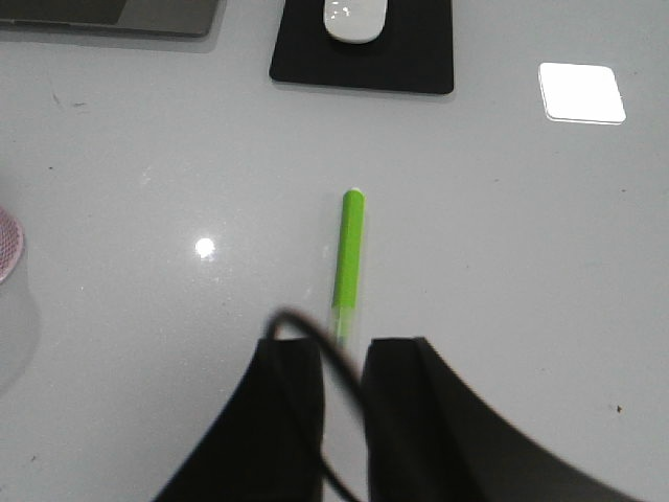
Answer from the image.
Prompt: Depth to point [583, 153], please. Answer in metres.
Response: Maybe 0.421 m.

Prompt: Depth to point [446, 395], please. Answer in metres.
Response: Maybe 0.090 m.

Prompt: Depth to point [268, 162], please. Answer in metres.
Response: Maybe 0.410 m.

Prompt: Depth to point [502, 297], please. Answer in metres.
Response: Maybe 0.353 m.

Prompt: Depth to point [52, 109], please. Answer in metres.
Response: Maybe 0.434 m.

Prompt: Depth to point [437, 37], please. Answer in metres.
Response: Maybe 0.489 m.

